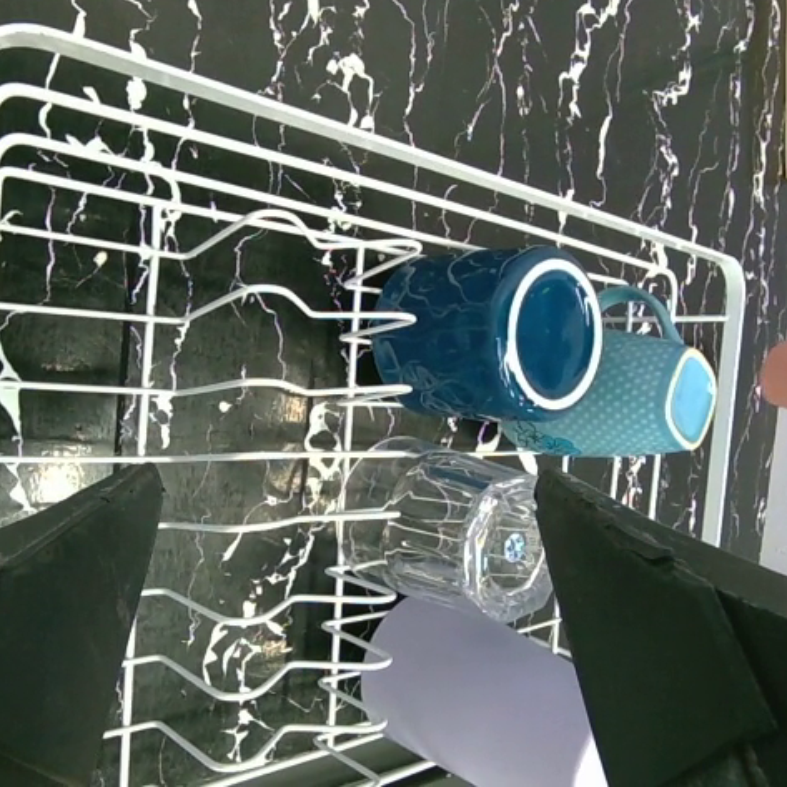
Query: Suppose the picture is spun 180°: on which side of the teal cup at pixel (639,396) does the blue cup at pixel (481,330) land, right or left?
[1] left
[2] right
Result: [2] right
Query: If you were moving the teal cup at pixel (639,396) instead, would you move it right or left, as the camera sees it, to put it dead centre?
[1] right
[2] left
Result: [2] left
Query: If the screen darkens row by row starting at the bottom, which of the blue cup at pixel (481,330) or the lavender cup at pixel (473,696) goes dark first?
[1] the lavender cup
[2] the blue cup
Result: [1] the lavender cup
